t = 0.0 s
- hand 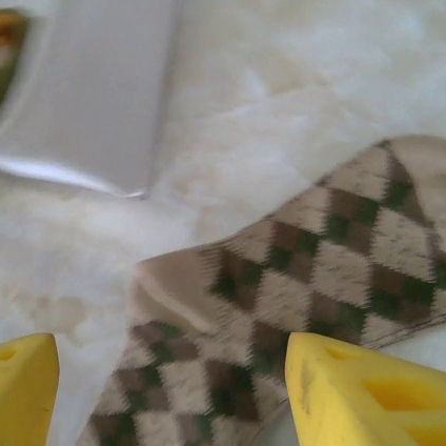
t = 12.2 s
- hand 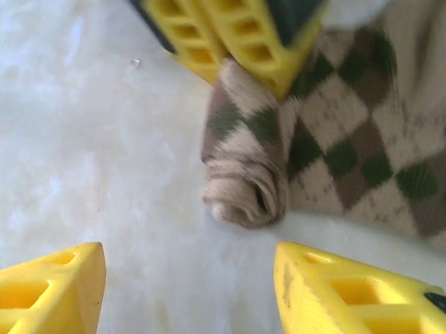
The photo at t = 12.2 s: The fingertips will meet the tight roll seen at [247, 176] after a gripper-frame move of 2 cm to the right, 1 cm up and 3 cm forward.
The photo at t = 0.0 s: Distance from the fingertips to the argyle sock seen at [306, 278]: 13 cm.
